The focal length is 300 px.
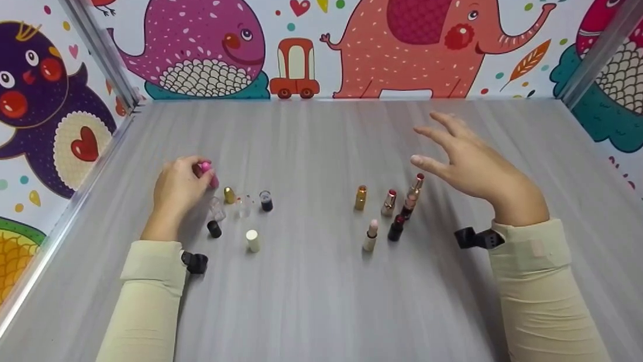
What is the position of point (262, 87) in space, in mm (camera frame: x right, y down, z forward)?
(-164, -259, 829)

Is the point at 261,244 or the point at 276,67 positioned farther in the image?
the point at 276,67

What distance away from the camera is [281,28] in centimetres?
70.3

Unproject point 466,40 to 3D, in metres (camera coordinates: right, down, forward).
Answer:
(0.344, -0.334, 0.728)

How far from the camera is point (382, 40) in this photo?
0.730 m

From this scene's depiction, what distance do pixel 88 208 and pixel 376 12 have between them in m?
0.740

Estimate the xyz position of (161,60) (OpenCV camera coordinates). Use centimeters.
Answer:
(-41.6, -31.2, 76.5)

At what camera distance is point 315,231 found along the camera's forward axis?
57.1 cm

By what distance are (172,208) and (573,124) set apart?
89.5cm

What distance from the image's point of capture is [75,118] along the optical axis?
0.672 meters

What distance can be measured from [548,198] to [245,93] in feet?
2.470

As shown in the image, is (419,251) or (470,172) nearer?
(470,172)

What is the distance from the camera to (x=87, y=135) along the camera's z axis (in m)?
0.708

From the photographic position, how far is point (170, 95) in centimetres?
84.4

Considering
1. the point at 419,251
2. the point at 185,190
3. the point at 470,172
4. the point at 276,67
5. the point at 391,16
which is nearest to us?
the point at 470,172

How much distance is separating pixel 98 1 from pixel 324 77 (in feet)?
1.796

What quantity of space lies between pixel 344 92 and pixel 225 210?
466mm

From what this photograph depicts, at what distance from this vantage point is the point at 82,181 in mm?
698

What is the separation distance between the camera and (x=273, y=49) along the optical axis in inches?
29.36

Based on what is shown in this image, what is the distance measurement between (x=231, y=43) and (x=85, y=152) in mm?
440

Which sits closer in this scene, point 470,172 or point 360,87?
point 470,172

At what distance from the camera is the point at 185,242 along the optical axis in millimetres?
557

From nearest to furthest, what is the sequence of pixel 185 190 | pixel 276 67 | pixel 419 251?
1. pixel 185 190
2. pixel 419 251
3. pixel 276 67
